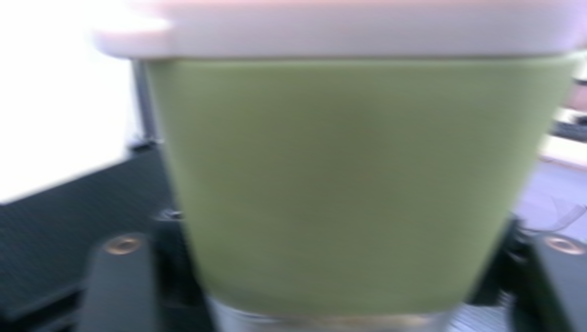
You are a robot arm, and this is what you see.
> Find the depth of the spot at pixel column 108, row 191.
21 centimeters.
